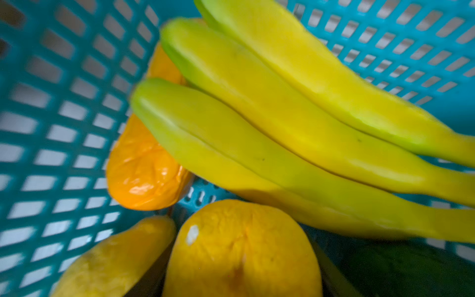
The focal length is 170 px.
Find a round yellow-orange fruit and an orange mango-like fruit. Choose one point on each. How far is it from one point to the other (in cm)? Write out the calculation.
Round yellow-orange fruit: pixel (239, 244), depth ≈ 6.2 cm
Orange mango-like fruit: pixel (144, 167), depth ≈ 8.6 cm
Difference across the image ≈ 5.5 cm
Depth difference = 8.6 - 6.2 = 2.4 cm
Straight-line distance = √(difference across the image² + depth difference²) = √(5.5² + 2.4²) = 6.0 cm
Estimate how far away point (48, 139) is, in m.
0.071
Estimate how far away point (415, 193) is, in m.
0.093
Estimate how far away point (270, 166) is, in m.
0.081
